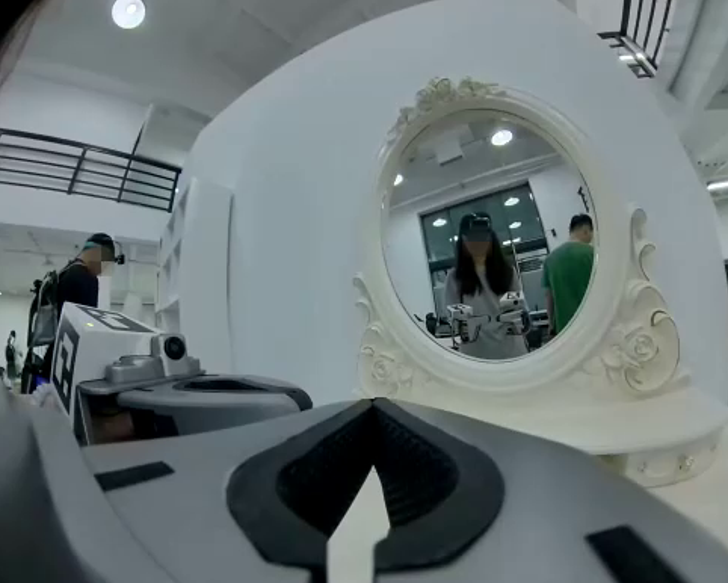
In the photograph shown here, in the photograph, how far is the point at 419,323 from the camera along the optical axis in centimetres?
49.2

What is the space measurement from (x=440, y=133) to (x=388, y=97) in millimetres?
225

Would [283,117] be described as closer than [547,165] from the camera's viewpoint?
No

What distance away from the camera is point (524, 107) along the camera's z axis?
0.328 meters

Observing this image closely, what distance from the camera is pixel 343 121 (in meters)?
0.667

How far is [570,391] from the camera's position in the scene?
29.1 centimetres

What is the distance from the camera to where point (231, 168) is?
125.5 cm

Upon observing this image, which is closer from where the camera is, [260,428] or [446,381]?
[260,428]

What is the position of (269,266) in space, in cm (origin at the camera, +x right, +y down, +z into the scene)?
(-37.3, -9.8, 86.4)

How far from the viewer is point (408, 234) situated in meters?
0.540

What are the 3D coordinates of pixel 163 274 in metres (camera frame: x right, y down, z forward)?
(-1.408, -0.117, 1.318)

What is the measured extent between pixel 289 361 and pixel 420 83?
951 millimetres

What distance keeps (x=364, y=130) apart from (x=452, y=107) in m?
0.272

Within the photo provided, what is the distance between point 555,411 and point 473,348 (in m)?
0.197

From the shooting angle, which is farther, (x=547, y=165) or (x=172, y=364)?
(x=547, y=165)

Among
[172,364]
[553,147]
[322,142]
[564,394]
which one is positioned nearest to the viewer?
[172,364]

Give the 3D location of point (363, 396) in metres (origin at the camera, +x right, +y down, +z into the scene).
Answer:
(-0.003, 0.261, 0.538)

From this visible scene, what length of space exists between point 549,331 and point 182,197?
1.734m

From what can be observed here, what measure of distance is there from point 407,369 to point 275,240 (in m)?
0.683

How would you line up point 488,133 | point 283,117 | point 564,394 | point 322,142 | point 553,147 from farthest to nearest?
point 283,117 > point 322,142 > point 488,133 > point 553,147 > point 564,394

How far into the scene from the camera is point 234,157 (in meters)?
1.253

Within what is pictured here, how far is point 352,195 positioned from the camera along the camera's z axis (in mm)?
623

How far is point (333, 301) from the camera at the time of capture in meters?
0.647
